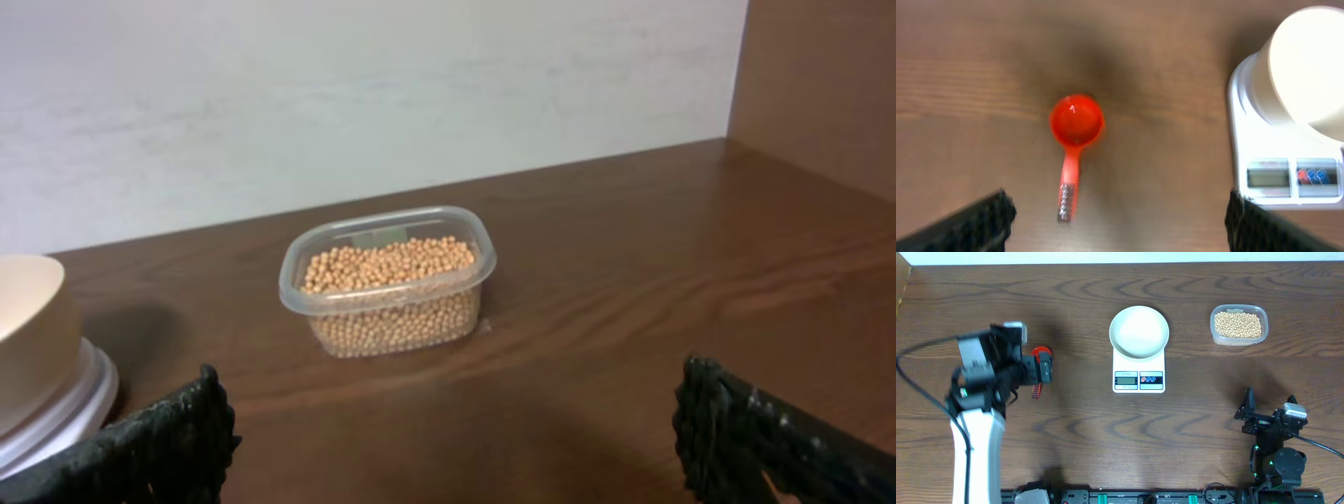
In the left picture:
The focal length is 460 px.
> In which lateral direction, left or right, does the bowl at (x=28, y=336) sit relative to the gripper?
Left
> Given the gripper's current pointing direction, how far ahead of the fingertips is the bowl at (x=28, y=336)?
5.7 inches
